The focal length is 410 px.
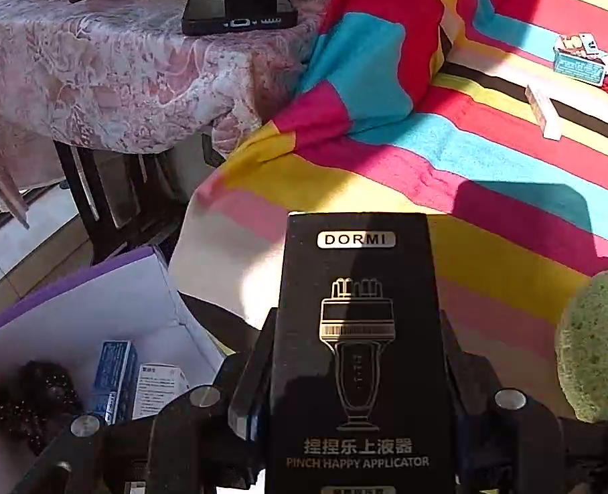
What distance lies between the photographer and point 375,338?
91 millimetres

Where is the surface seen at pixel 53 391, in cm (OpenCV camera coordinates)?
(-23.1, 13.4, 31.0)

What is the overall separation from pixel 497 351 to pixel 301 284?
0.10 metres

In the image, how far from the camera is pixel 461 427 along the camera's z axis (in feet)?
0.24

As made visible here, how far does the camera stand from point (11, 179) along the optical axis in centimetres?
73.5

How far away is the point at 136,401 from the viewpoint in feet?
1.03

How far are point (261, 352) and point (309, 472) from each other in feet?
0.10

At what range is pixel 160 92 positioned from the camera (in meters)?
0.25

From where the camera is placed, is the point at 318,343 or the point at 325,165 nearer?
the point at 318,343

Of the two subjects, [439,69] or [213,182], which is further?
[439,69]

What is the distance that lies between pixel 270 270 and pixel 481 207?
121mm

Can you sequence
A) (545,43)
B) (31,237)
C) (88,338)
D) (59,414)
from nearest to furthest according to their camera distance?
(59,414), (88,338), (545,43), (31,237)

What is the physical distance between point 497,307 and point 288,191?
120mm

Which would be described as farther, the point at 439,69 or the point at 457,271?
the point at 439,69

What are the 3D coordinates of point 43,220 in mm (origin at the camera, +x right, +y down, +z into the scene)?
(-720, -55, 974)

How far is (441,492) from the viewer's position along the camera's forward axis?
6.7 centimetres

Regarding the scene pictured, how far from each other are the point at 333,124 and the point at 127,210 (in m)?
0.81

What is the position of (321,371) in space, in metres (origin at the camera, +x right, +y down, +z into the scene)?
(0.003, 0.027, 0.087)

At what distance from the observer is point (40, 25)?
29.3cm

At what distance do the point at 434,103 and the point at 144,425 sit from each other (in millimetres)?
294

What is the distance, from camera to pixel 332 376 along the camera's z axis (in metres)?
0.09

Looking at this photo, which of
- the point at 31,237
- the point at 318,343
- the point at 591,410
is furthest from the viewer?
the point at 31,237

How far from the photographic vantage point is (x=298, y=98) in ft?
0.75
